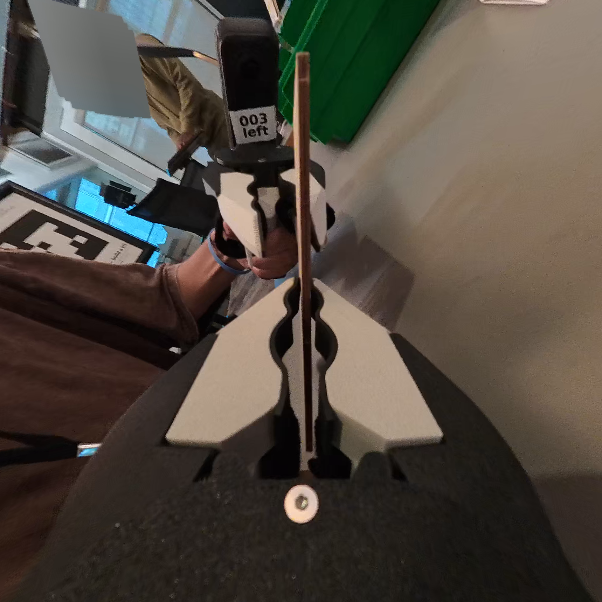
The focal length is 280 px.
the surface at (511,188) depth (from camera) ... 14.3 centimeters
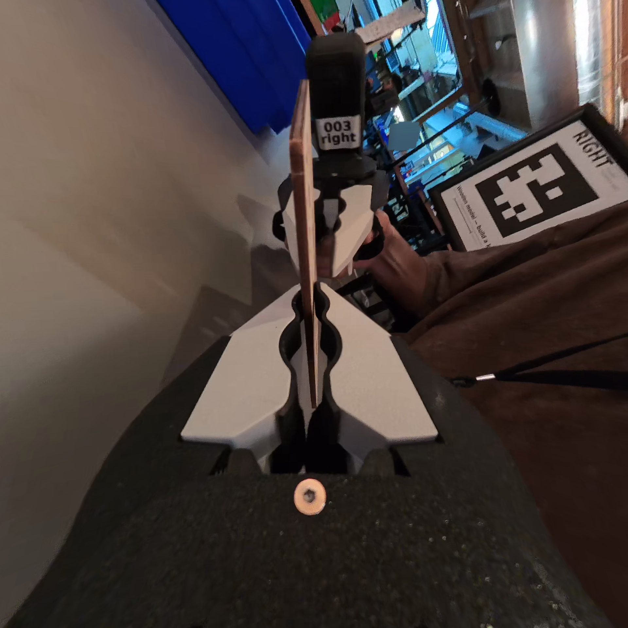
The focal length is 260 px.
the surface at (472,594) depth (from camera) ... 3.9 centimeters
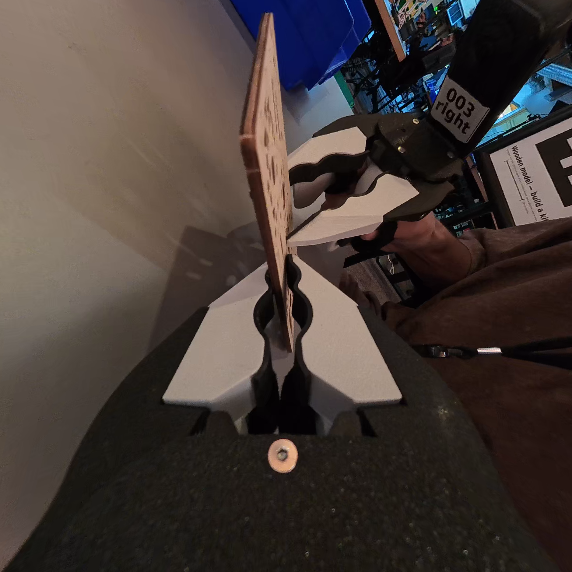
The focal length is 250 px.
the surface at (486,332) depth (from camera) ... 26.2 centimeters
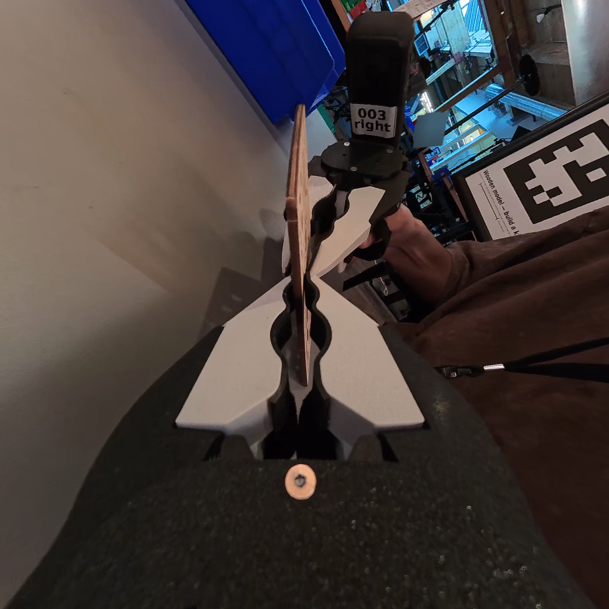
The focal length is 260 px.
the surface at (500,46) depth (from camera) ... 425.0 centimeters
